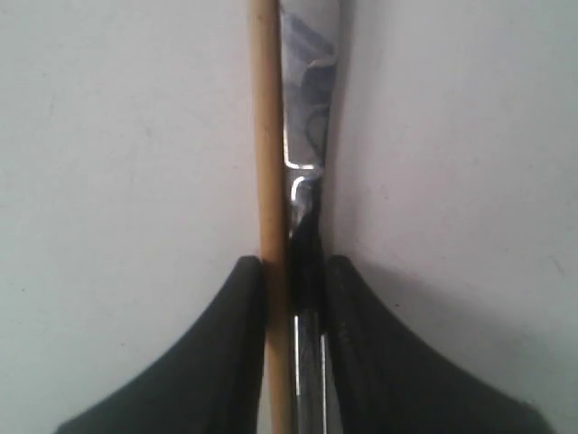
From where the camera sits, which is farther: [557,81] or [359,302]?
[557,81]

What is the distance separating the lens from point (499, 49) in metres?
0.110

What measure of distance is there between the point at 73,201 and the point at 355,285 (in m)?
0.078

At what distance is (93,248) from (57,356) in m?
0.034

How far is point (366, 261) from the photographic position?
120 mm

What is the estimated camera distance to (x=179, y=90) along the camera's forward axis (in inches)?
4.51

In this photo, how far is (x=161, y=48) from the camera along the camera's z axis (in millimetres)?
113

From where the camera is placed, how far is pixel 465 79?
0.111 meters

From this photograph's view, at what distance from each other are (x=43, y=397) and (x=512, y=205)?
141 millimetres

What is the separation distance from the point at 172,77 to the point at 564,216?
107mm

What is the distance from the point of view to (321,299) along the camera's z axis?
112 millimetres

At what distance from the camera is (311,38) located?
104 millimetres

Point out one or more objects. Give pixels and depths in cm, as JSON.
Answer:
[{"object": "wooden chopstick", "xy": [268, 135], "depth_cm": 10.8}, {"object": "steel utensil", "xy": [312, 91], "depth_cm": 10.6}]

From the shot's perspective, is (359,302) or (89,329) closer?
(359,302)

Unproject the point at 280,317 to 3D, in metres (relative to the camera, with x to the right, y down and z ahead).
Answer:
(-0.002, 0.026, 0.098)

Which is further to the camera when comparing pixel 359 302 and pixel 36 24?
pixel 36 24

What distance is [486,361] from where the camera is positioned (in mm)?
123

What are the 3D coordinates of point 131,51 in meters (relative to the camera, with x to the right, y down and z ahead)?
(-0.040, -0.037, 0.113)
